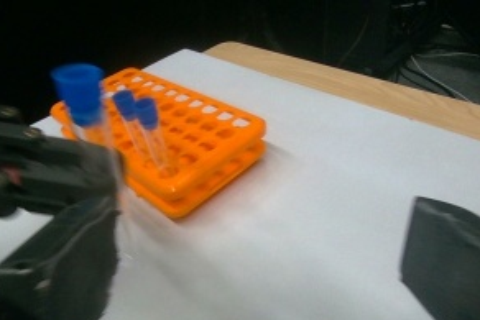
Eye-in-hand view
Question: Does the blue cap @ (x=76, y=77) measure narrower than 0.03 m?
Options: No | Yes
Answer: Yes

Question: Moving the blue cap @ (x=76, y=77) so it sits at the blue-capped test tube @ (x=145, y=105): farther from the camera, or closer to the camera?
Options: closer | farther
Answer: farther

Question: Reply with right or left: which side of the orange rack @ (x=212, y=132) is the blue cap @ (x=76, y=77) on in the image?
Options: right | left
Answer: left

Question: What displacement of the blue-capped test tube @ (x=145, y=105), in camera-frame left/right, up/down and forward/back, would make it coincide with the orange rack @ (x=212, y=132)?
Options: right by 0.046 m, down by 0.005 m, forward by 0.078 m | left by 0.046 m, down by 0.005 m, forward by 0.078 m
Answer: right by 0.046 m, down by 0.005 m, forward by 0.078 m

